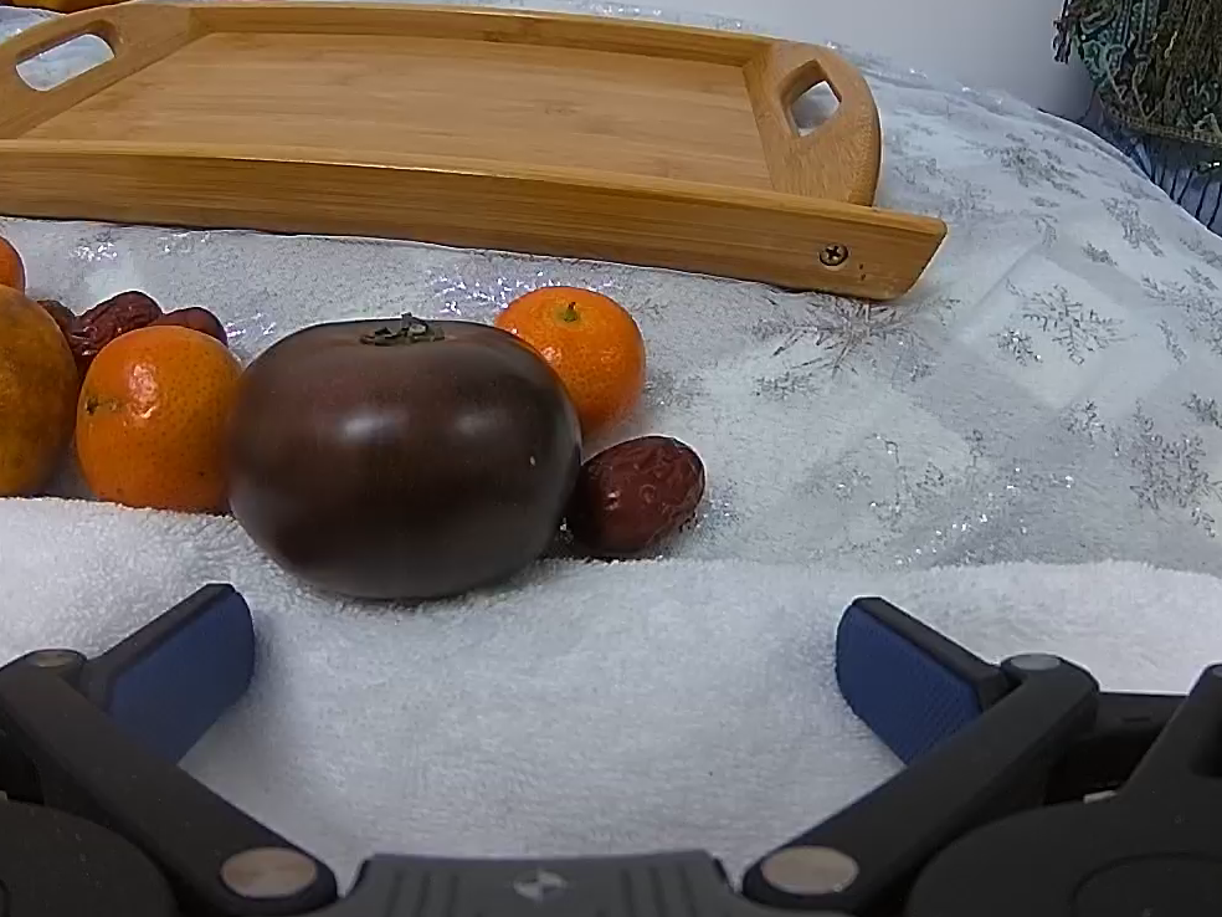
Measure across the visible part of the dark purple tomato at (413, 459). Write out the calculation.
Real size ≈ 6.3 cm
Edges: (227, 459), (581, 459)
Size in pixels = 581 − 227 = 354 px
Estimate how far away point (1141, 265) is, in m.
0.329
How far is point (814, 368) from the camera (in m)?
0.238
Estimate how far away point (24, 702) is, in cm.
7.5
